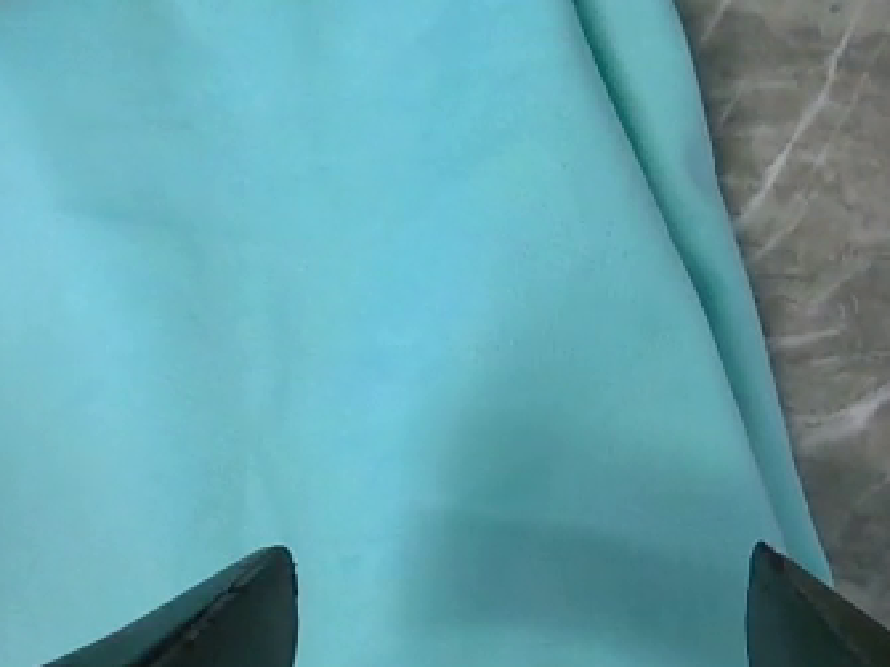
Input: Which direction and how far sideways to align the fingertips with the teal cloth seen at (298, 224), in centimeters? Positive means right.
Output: -4.2
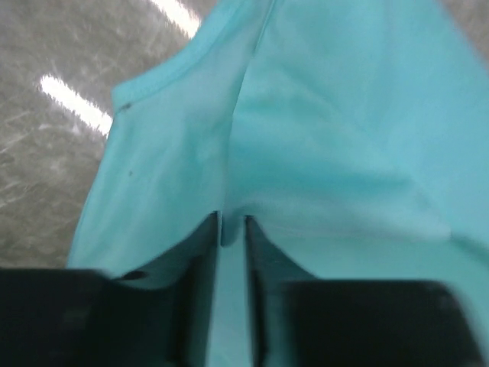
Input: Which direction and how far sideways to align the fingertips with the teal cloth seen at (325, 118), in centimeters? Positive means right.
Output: +6.3
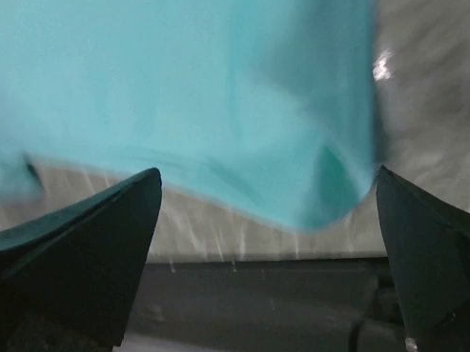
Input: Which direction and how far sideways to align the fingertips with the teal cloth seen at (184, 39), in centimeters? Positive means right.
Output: -4.9
